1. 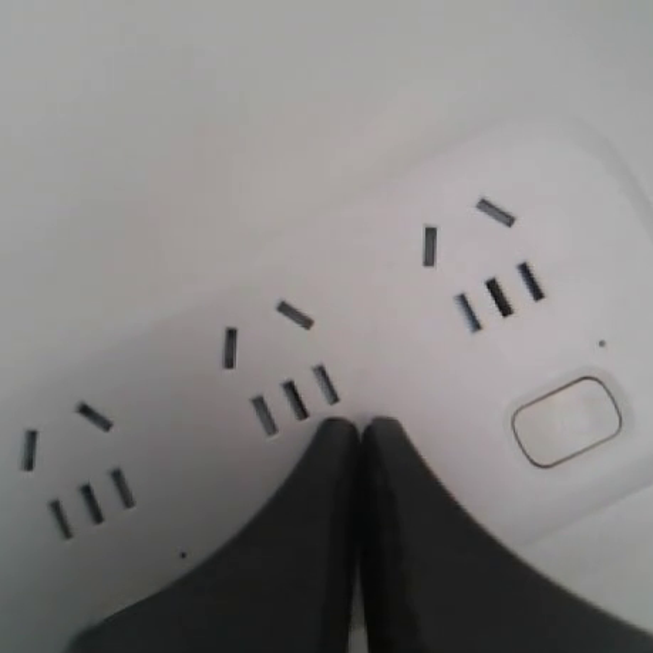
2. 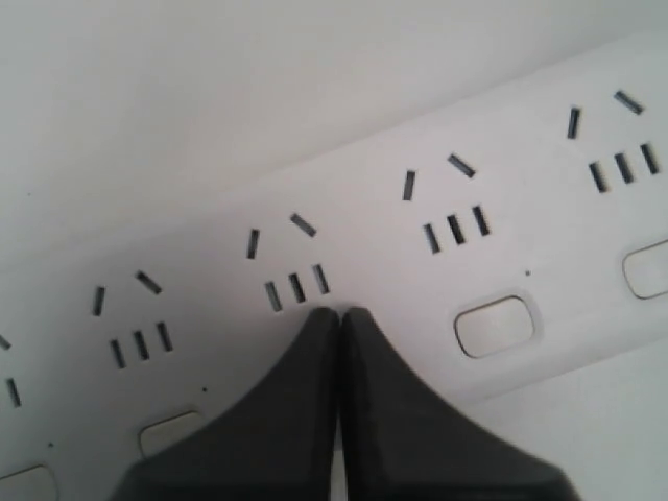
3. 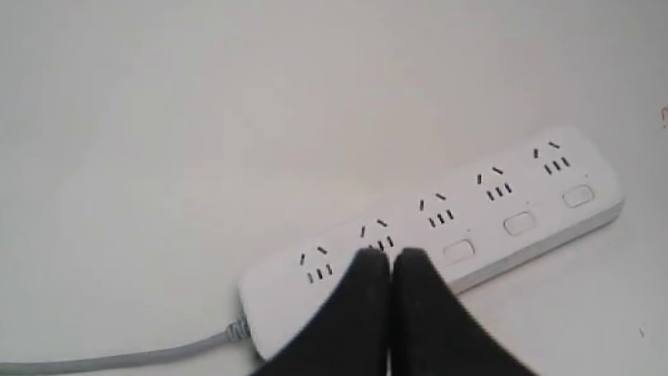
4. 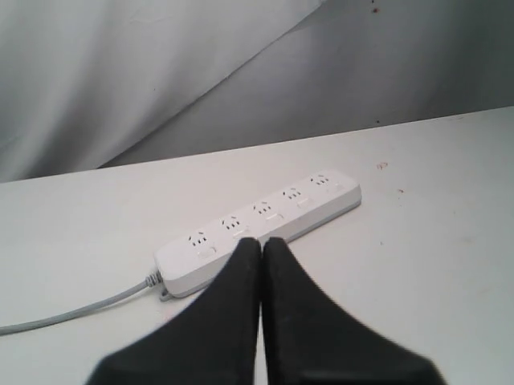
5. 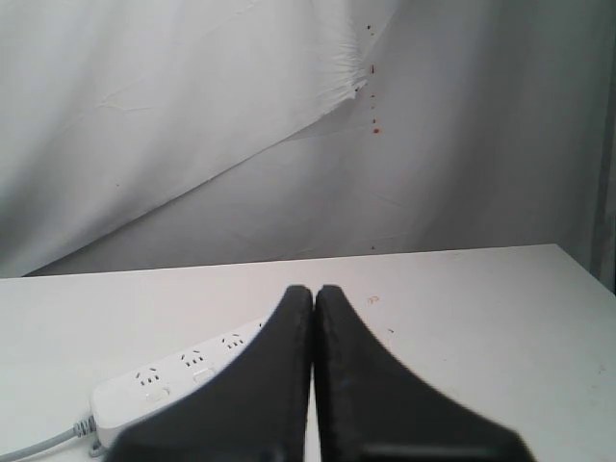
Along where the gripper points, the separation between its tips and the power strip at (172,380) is 245 millimetres.
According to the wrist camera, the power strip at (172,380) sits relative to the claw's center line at 216 millimetres down.
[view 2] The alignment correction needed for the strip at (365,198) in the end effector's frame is 7 millimetres to the right and 36 millimetres up.
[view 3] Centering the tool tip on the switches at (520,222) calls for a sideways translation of 89 millimetres to the right.
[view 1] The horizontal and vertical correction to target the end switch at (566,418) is 37 millimetres to the right and 11 millimetres up.
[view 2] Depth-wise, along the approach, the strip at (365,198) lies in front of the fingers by 21 millimetres.
